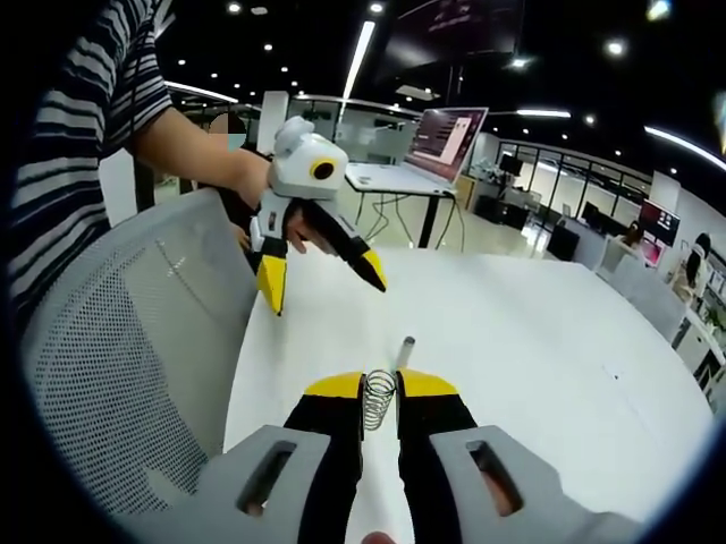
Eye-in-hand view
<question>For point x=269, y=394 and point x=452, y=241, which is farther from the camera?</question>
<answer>point x=452, y=241</answer>
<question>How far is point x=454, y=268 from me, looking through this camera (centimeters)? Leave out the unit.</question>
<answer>53.4</answer>
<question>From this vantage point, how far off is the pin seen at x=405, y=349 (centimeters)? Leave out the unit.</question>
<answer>22.8</answer>
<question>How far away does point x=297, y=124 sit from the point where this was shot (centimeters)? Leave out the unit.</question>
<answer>20.6</answer>
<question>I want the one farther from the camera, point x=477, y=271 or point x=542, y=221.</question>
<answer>point x=542, y=221</answer>
